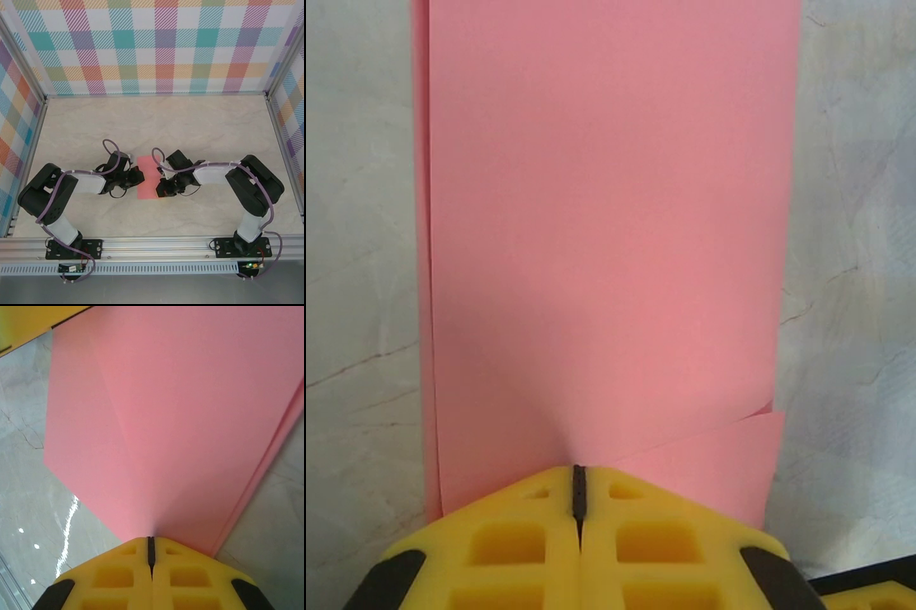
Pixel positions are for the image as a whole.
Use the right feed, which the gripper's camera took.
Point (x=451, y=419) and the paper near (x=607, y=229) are 44 mm apart.
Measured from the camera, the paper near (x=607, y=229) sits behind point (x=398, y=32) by 31 mm.
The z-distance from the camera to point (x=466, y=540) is 65 mm.
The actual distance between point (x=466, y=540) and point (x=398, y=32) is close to 69 mm.
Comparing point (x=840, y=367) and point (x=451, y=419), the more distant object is point (x=840, y=367).
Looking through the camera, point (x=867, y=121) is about 178 mm away.
